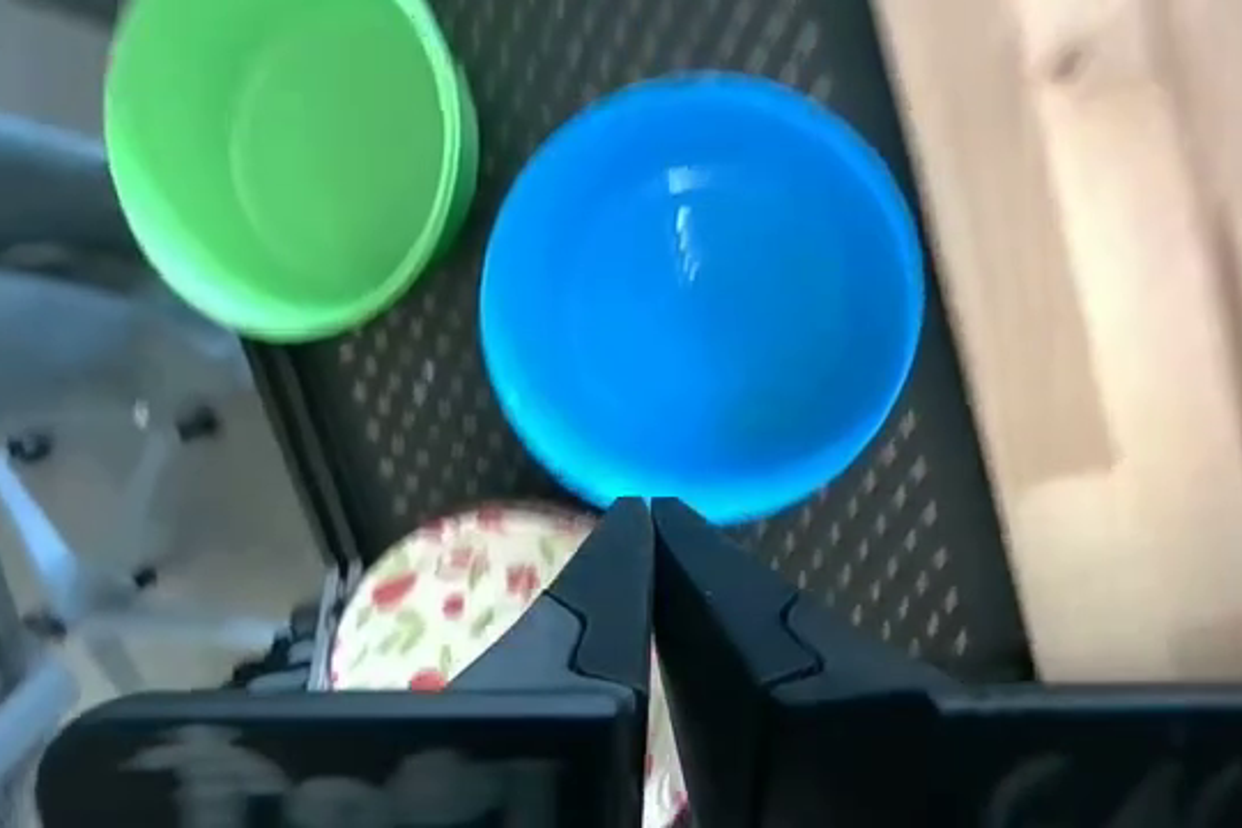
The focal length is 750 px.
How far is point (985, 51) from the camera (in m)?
0.22
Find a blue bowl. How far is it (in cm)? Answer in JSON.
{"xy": [700, 313], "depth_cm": 24.9}
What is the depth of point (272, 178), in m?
0.27
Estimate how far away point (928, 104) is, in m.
0.23
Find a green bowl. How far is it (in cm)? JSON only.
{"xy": [290, 125], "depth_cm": 26.5}
